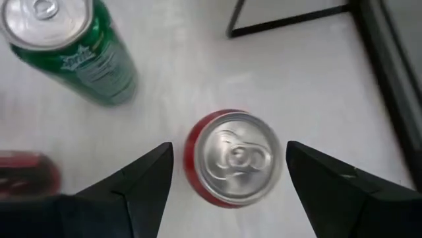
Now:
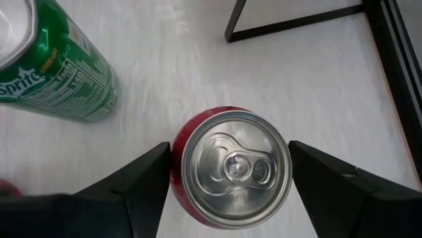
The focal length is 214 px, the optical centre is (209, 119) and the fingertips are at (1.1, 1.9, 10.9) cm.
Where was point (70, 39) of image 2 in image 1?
[110, 27]
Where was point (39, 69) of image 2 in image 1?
[91, 48]
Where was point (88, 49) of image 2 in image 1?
[120, 37]
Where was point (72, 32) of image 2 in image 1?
[111, 22]
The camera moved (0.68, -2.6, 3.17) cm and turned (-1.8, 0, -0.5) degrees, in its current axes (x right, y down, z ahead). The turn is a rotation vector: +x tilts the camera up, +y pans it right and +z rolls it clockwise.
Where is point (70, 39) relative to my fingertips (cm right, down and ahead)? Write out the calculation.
Match in image 1: (110, 27)
Lens distortion: small
With the camera's turn undone = (110, 27) rotated by (1.8, 0, 0.5) degrees = (109, 18)
Disparity in x = 109 - 70 = 39 px
Pixels from centre = 109 - 209 = -100 px
Depth = (focal length * move right - pixels from centre * move ahead) / disparity = (214 * 0.68 - (-100) * 3.17) / 39 = (145.52 - (-317)) / 39 = 462.52 / 39 = 11.9 cm
Right of the camera = (x - centre x) * depth / focal length = (70 - 209) * 11.9 / 214 = -7.7 cm
Down from the camera = (y - centre y) * depth / focal length = (39 - 119) * 11.9 / 214 = -4.4 cm
Offset = (right, down, depth) - fingertips = (-7.7, -4.4, 11.9) - (1.1, 1.9, 10.9) = (-8.8, -6.3, 1.0) cm
Between the fingers? no
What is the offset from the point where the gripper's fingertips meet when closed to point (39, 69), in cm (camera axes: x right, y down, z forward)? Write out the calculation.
Match in image 1: (91, 48)
Lens distortion: small
With the camera's turn undone = (91, 48) rotated by (1.8, 0, 0.5) degrees = (90, 39)
Disparity in x = 90 - 39 = 51 px
Pixels from centre = 90 - 209 = -119 px
Depth = (focal length * move right - pixels from centre * move ahead) / disparity = (214 * 0.68 - (-119) * 3.17) / 51 = (145.52 - (-377.23)) / 51 = 522.75 / 51 = 10.2 cm
Right of the camera = (x - centre x) * depth / focal length = (39 - 209) * 10.2 / 214 = -8.1 cm
Down from the camera = (y - centre y) * depth / focal length = (69 - 119) * 10.2 / 214 = -2.4 cm
Offset = (right, down, depth) - fingertips = (-8.1, -2.4, 10.2) - (1.1, 1.9, 10.9) = (-9.2, -4.3, -0.7) cm
Between the fingers? no
